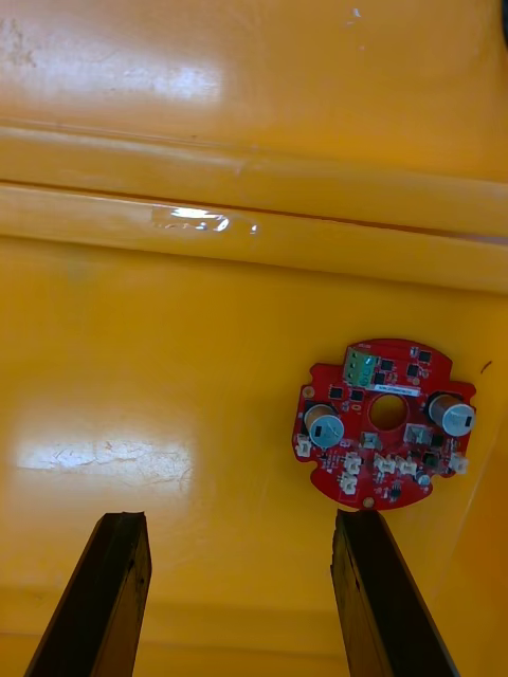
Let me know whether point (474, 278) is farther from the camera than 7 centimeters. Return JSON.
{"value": true}
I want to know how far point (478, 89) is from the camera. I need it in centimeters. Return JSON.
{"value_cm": 16.9}
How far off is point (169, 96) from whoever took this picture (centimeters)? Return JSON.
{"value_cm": 17.0}
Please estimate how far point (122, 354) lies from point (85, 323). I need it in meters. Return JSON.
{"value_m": 0.023}
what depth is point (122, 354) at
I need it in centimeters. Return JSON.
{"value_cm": 20.7}
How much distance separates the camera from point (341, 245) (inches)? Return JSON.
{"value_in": 4.9}
